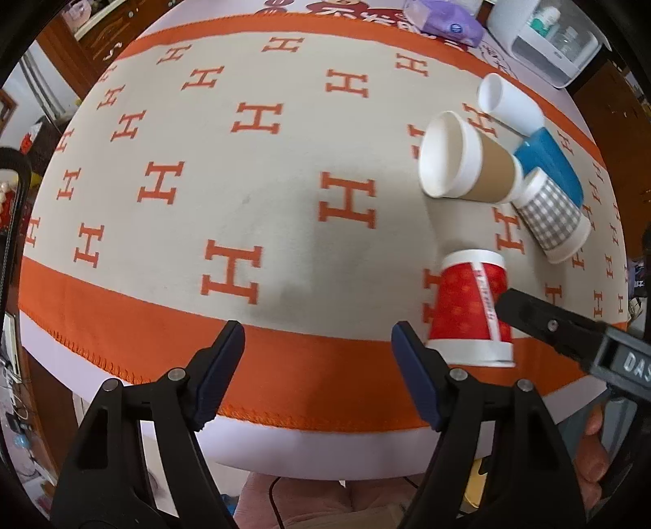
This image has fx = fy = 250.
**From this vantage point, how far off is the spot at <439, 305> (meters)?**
0.163 m.

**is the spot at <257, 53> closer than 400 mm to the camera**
Yes.

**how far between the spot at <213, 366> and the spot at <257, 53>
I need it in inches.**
13.8 in.

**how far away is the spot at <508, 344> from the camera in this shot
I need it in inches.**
4.7 in.

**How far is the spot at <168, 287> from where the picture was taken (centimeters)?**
18.0 cm.

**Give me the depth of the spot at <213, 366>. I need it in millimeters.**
79 mm.

